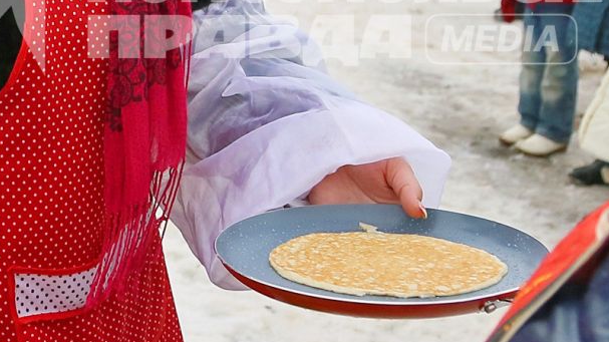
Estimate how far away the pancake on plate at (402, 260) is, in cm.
168.2
